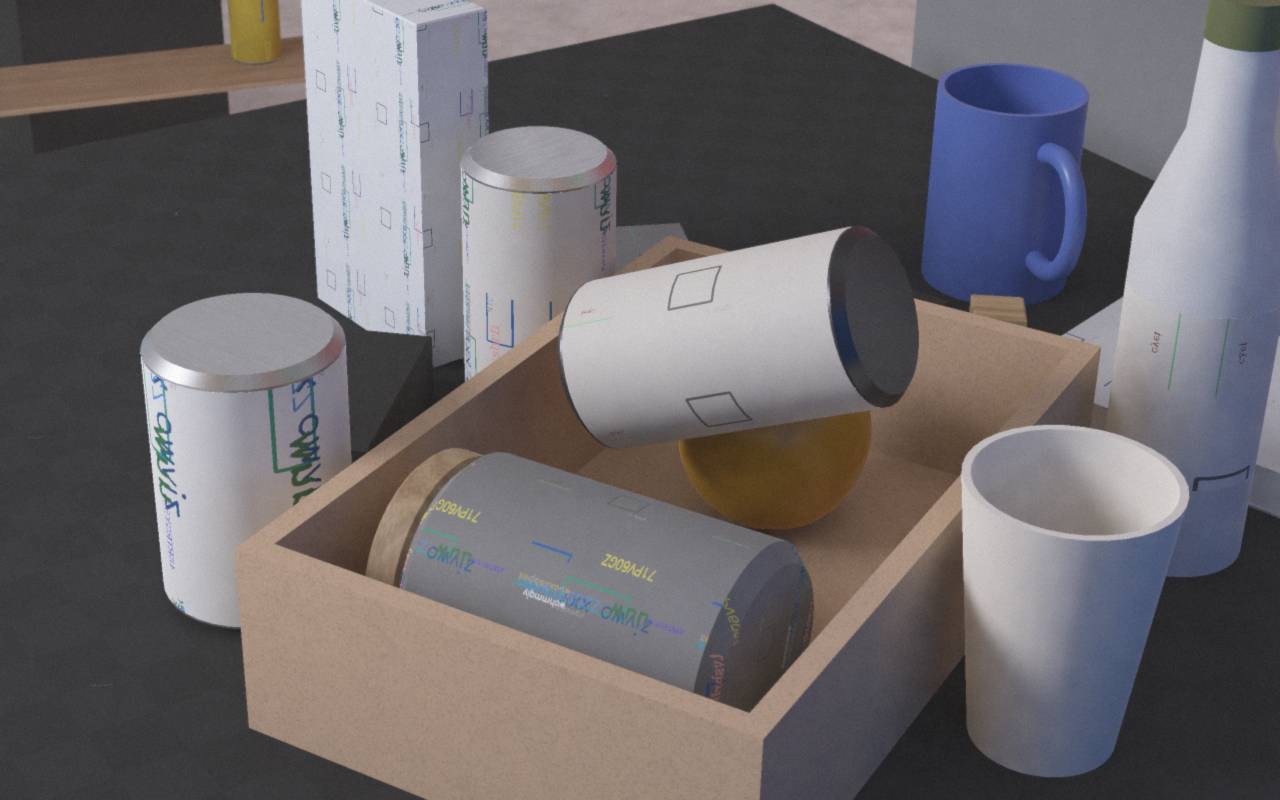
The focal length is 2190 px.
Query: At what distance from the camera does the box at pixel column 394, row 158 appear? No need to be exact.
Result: 98 centimetres
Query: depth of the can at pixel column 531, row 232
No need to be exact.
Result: 91 centimetres
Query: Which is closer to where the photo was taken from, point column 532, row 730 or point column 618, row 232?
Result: point column 532, row 730
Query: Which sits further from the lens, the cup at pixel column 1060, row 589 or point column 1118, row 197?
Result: point column 1118, row 197
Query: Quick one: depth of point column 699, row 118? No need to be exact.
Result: 129 centimetres
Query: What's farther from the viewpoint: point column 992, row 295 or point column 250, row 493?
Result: point column 992, row 295
